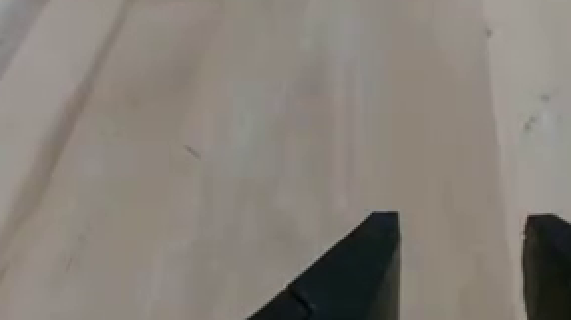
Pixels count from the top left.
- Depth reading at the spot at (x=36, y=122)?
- In camera coordinates, the spot at (x=36, y=122) has a depth of 308mm.
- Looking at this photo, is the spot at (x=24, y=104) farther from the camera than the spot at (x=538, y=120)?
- yes
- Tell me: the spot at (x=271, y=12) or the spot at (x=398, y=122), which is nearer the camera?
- The nearer to the camera, of the spot at (x=271, y=12) and the spot at (x=398, y=122), is the spot at (x=398, y=122).
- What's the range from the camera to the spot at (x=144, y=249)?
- In this image, the depth of the spot at (x=144, y=249) is roughly 256mm.
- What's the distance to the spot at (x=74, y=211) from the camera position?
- The distance from the camera to the spot at (x=74, y=211) is 273mm.
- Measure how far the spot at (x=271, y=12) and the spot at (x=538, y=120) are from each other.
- The real-world distance between the spot at (x=271, y=12) and the spot at (x=538, y=120) is approximately 149mm.
